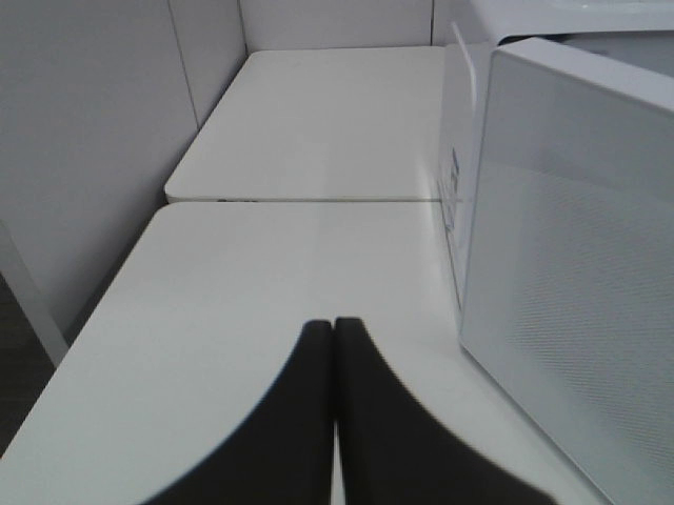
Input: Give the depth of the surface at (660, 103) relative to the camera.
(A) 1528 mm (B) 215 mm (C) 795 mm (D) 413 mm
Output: B
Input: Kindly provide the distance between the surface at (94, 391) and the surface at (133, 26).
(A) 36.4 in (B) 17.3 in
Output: B
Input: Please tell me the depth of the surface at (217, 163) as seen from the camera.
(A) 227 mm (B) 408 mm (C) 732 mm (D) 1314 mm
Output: C
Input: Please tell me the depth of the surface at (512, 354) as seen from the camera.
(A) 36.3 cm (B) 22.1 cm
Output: A
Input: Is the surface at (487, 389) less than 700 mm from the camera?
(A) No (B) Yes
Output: B
